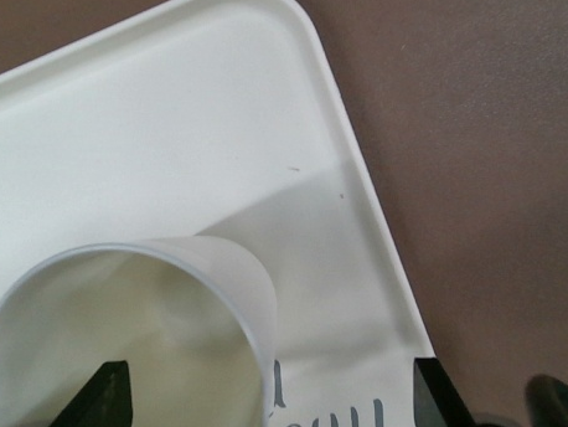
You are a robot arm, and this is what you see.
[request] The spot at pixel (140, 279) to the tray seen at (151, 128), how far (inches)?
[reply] It's about 2.4 inches.
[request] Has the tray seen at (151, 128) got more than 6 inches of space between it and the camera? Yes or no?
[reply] yes
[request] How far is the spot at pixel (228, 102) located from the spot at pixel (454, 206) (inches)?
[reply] About 4.0 inches, straight-line.
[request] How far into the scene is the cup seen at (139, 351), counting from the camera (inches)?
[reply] 7.6 inches or so.
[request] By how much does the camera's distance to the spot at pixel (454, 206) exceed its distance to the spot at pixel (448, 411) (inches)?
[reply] The spot at pixel (454, 206) is farther by 2.9 inches.
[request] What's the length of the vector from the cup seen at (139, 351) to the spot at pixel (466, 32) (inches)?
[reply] 7.1 inches or so.
